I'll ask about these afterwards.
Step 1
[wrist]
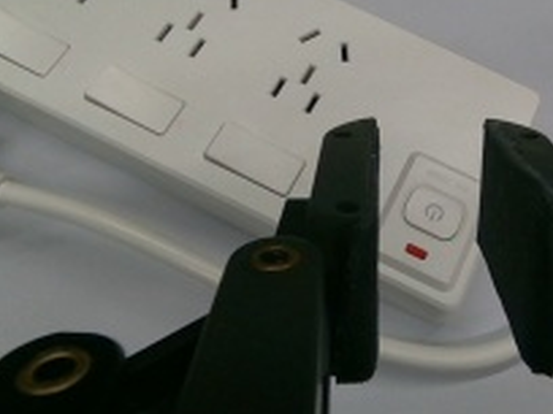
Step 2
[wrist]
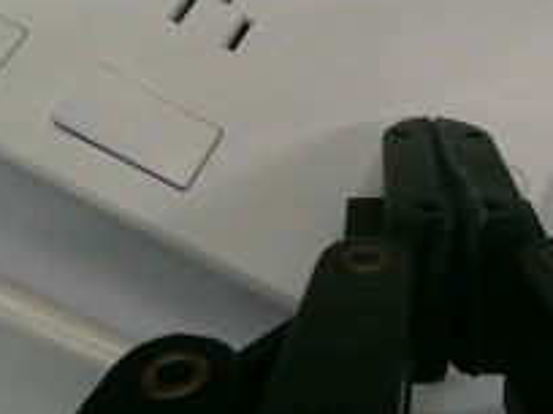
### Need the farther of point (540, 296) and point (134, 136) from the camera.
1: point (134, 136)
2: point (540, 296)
1

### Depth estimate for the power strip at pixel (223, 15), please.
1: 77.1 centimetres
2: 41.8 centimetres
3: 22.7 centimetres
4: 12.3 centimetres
4

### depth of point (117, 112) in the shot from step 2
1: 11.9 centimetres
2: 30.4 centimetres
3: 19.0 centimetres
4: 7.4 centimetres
1

